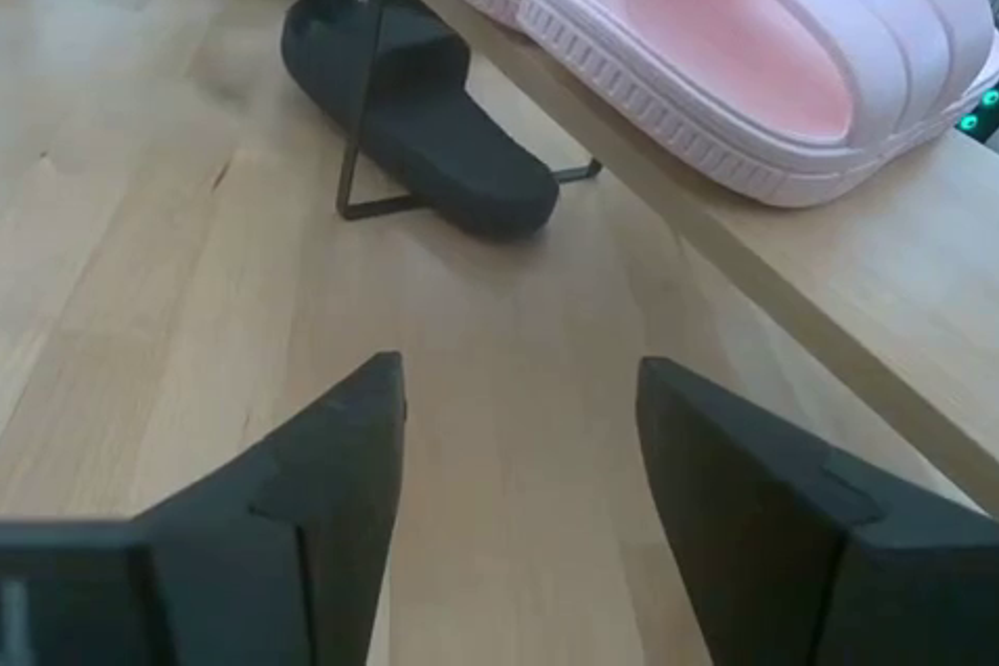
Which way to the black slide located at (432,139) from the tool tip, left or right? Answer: left
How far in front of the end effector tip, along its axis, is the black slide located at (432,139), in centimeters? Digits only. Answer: 31.2
